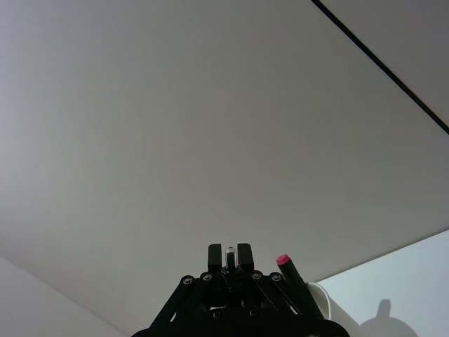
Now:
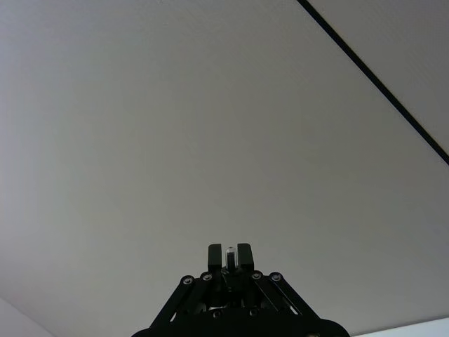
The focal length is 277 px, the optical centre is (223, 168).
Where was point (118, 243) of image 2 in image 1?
[143, 209]
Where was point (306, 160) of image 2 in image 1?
[300, 112]
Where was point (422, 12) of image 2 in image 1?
out of view
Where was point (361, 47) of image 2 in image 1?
[335, 12]
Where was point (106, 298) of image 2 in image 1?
[133, 265]
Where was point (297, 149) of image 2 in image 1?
[292, 103]
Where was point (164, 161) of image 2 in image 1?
[181, 126]
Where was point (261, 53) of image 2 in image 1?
[257, 25]
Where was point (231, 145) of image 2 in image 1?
[237, 106]
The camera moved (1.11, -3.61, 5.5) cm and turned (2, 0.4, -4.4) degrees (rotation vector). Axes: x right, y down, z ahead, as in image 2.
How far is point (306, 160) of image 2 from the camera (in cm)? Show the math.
Match in image 1: (300, 112)
Lens distortion: small
With the camera's turn undone = (300, 112) rotated by (-2, -0.4, 4.4) degrees = (301, 128)
Parallax in y = 128 - 160 = -32 px
Pixels from centre = 128 - 168 = -40 px
Depth = (focal length * move down - pixels from centre * move ahead) / parallax = (277 * (-3.61) - (-40) * 5.5) / (-32) = (-999.97 - (-220)) / (-32) = -779.97 / (-32) = 24.4 cm
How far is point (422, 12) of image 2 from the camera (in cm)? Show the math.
Match in image 1: out of view, so can't triangulate
Depth by eye: about 16.1 cm
